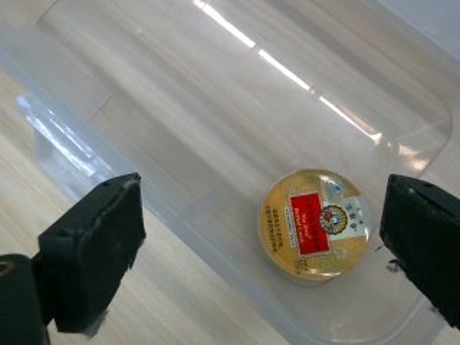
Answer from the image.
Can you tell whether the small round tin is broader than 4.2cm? yes
